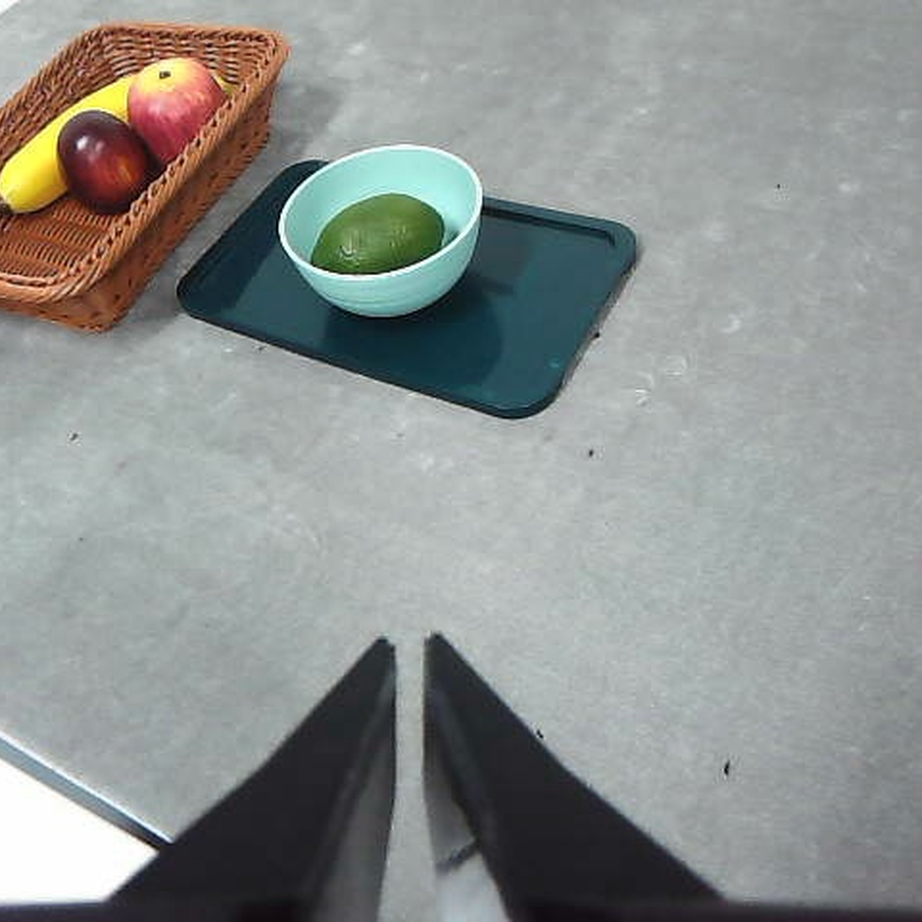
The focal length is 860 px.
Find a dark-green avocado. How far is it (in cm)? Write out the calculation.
Position in the image: (381, 231)
Endpoints: (321, 234), (444, 234)
Span in the image = 444 - 321 = 123 px
Real span ≈ 7.3 cm
Distance = focal length × real span / span in the image = 860 × 7.3 / 123 = 51.0 cm
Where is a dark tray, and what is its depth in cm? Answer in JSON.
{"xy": [544, 310], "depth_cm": 51.2}
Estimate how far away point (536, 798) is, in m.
0.079
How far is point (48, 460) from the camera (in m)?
0.508
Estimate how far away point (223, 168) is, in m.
0.622
